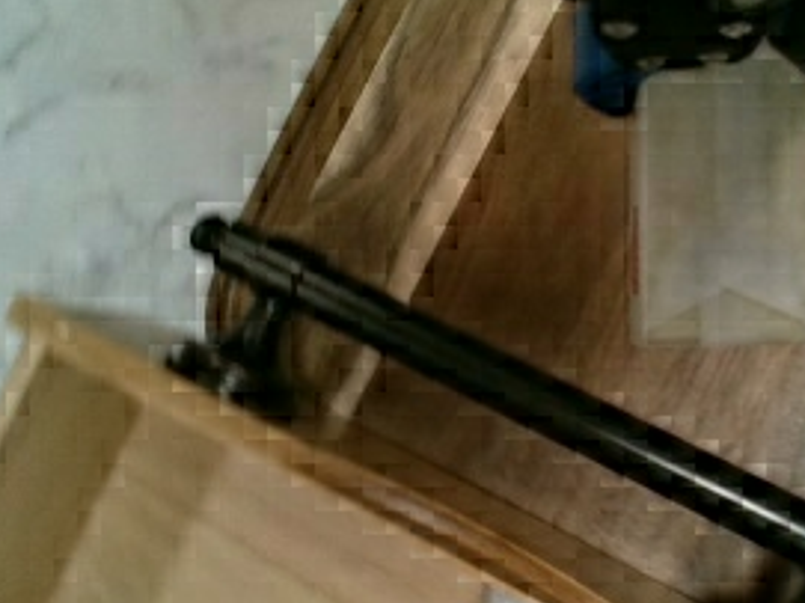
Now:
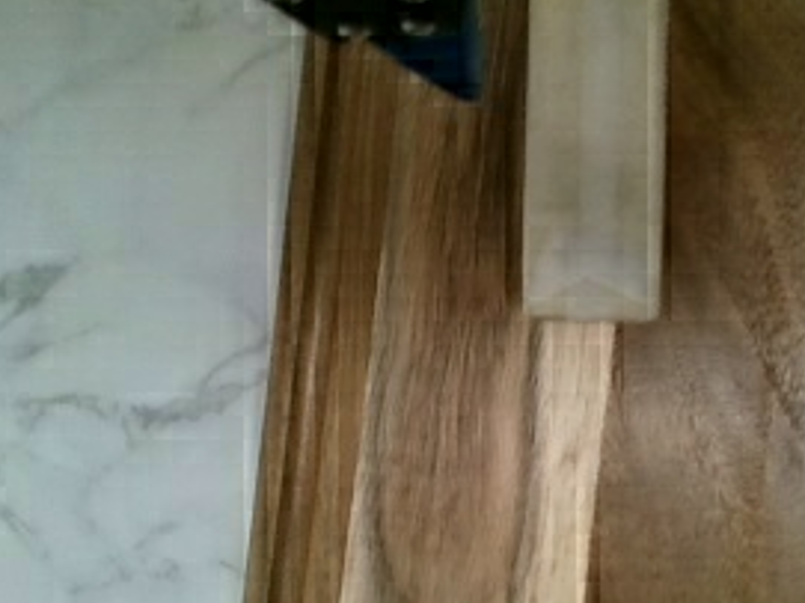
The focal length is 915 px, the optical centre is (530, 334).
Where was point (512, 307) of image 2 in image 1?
out of view
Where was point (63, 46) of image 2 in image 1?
out of view
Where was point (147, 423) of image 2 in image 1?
out of view
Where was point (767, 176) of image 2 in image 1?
out of view
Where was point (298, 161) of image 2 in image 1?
out of view
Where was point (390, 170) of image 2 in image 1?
out of view
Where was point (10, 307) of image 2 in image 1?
out of view
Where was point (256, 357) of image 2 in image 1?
out of view
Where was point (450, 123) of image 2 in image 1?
out of view
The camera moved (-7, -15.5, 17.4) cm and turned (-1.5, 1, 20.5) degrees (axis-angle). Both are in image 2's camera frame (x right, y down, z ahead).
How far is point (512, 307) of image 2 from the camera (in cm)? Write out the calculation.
Match in image 1: out of view, so can't triangulate
Depth by eye: about 23.9 cm
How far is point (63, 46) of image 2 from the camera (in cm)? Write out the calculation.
Match in image 1: out of view, so can't triangulate
Depth by eye: about 27.6 cm
